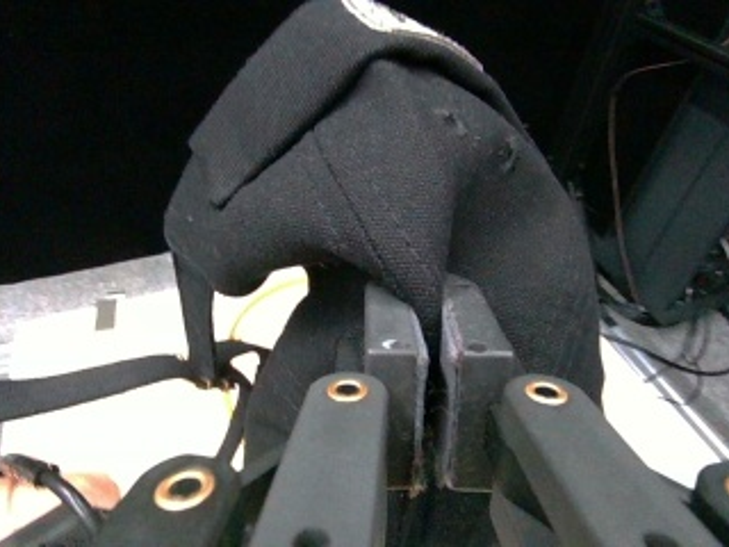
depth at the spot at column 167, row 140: 1.10 m
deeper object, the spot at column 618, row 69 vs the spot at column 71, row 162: The spot at column 618, row 69
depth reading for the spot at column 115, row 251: 1.27 m
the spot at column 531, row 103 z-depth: 1.35 m
